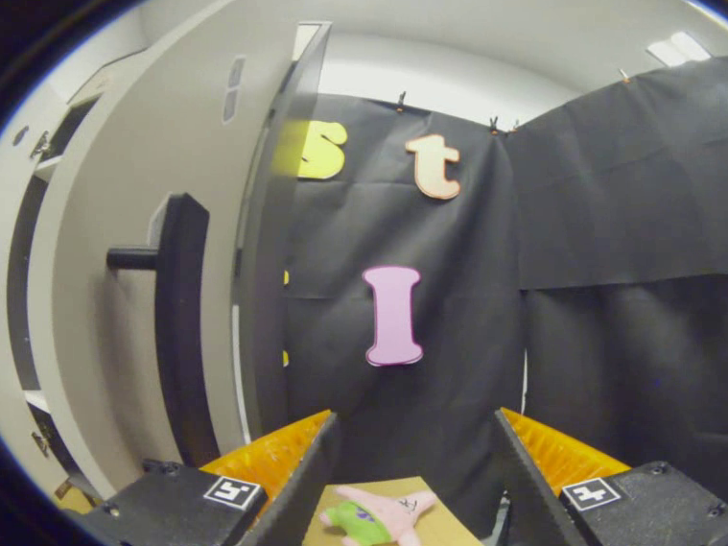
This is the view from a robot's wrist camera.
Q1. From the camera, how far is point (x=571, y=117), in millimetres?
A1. Around 703 millimetres.

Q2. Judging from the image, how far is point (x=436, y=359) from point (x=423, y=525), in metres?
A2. Around 0.543 metres.

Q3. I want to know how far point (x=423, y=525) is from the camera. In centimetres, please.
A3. Around 46.2 centimetres.

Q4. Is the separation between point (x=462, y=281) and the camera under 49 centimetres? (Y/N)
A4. N.

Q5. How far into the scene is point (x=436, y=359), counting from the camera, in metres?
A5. Around 0.854 metres.

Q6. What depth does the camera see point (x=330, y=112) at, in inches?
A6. Around 38.9 inches.

